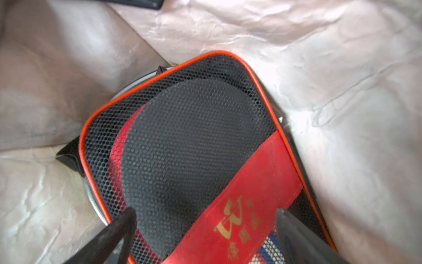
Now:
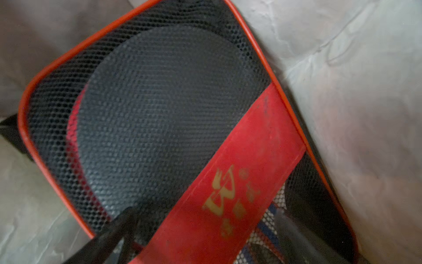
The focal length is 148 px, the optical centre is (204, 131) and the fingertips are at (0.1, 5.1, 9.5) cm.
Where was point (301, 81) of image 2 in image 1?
[299, 132]
